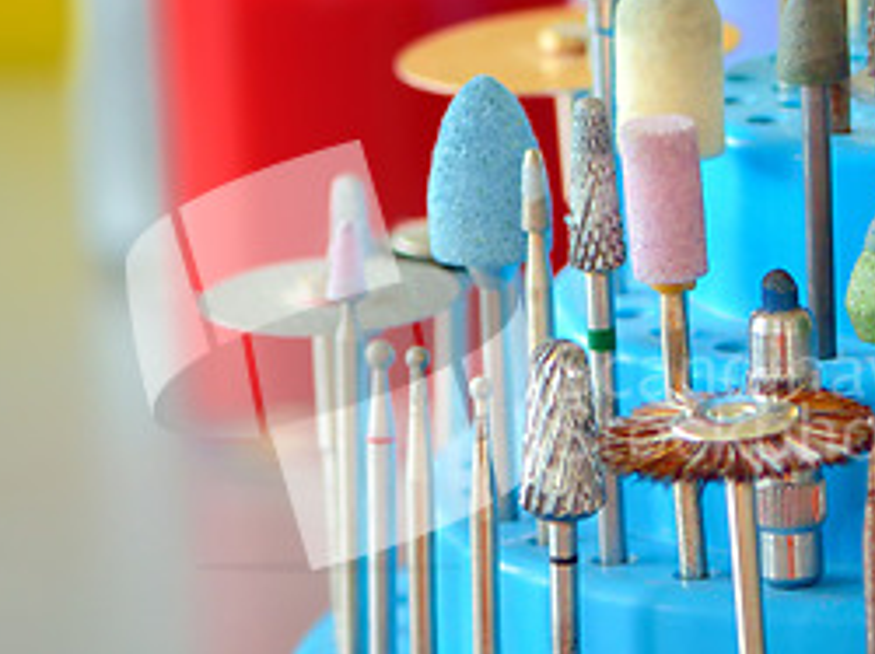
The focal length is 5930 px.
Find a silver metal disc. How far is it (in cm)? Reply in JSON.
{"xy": [309, 306], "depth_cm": 41.0}
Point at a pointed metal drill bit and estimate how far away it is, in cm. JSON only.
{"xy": [600, 267], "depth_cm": 39.0}
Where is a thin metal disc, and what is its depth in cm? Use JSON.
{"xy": [512, 54], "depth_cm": 43.2}
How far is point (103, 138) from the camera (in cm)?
62.6
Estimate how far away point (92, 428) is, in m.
0.554
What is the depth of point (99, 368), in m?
0.576
